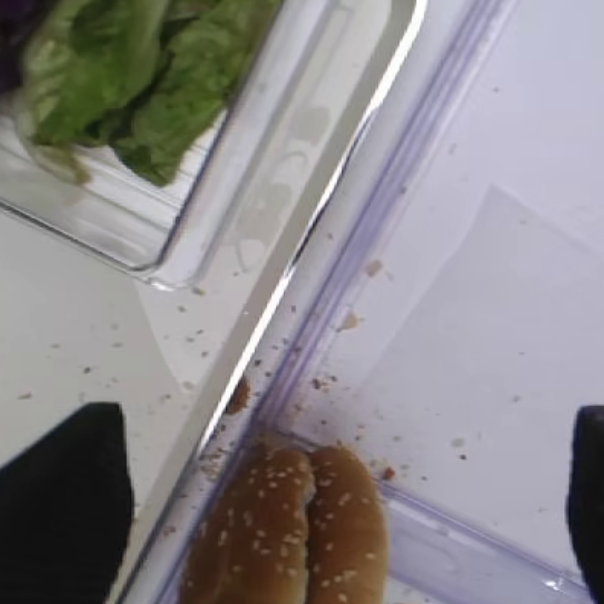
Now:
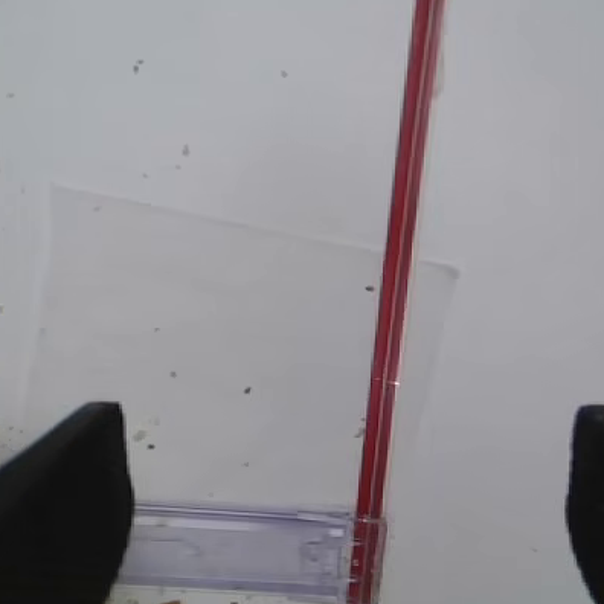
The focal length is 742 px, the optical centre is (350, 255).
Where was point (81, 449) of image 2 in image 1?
on the gripper
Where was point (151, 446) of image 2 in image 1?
[463, 456]
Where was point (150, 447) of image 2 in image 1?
[462, 457]
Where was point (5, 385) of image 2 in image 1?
[360, 347]
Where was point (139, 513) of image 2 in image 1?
[423, 512]
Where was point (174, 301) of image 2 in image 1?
[549, 333]
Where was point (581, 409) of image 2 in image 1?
on the gripper
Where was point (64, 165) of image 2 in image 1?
[512, 171]
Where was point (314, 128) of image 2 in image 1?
out of view
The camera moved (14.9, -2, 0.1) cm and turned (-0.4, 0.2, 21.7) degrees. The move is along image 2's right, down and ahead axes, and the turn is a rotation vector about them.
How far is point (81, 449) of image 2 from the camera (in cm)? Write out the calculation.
Match in image 1: it moves with the camera, so can't triangulate
Depth by eye ≈ 10.0 cm
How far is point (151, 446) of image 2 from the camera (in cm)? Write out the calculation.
Match in image 1: (463, 456)
Lens distortion: small
With the camera's turn undone = (463, 456) rotated by (0.4, -0.2, -21.7) degrees = (525, 395)
Shift in x = 525 − 151 = 374 px
Pixels from centre = 525 − 350 = 175 px
Depth = (focal length × move right − pixels from centre × move ahead) / shift = (742 × 14.9 − 175 × 0.1) / 374 = (11055.8 − 17.5) / 374 = 11038.3 / 374 = 29.5 cm
